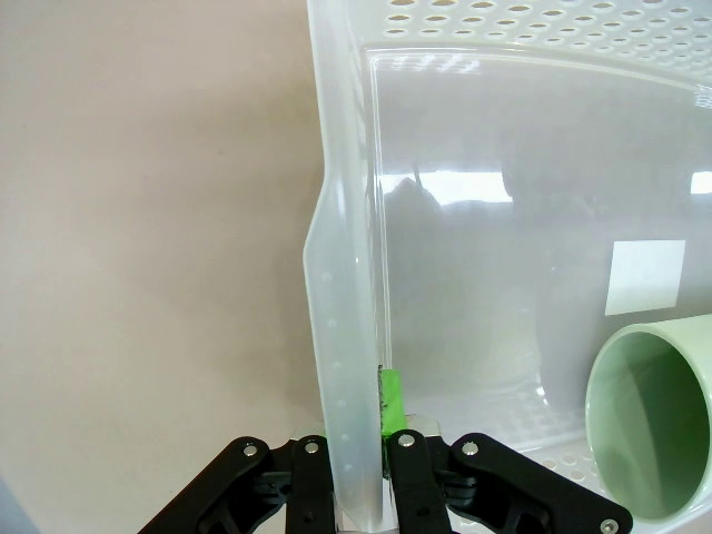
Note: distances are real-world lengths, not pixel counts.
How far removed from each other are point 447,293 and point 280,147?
9.0 centimetres

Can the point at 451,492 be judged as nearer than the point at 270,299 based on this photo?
Yes

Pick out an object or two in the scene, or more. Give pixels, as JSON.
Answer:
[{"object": "basket wall", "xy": [346, 333]}]

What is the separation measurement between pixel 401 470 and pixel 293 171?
116 mm

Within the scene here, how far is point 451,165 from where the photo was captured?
14.9 cm

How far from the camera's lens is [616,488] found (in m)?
0.16

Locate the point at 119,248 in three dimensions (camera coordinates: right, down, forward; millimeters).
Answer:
(-99, -12, 156)

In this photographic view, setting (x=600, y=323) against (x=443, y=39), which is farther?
(x=600, y=323)

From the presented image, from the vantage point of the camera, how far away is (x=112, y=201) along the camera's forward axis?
0.15 m

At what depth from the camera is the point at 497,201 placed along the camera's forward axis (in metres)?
0.15

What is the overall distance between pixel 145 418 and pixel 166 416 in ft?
0.04

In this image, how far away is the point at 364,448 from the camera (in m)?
0.09

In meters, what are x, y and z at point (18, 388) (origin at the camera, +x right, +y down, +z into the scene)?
(-0.186, 0.064, 0.167)

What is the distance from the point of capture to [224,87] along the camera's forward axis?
145 millimetres

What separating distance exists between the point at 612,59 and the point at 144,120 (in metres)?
0.20

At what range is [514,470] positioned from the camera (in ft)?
0.28

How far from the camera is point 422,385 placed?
0.576 feet

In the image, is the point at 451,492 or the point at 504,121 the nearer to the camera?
the point at 451,492
